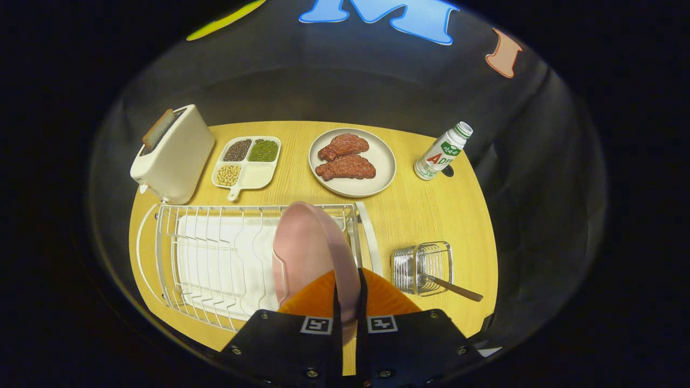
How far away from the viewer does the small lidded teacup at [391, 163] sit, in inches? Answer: not in the image
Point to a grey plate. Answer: [383, 167]
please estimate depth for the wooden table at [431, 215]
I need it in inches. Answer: approx. 14.9 in
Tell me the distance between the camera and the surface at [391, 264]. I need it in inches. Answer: approx. 12.4 in
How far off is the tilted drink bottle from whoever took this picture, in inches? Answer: approx. 12.5 in
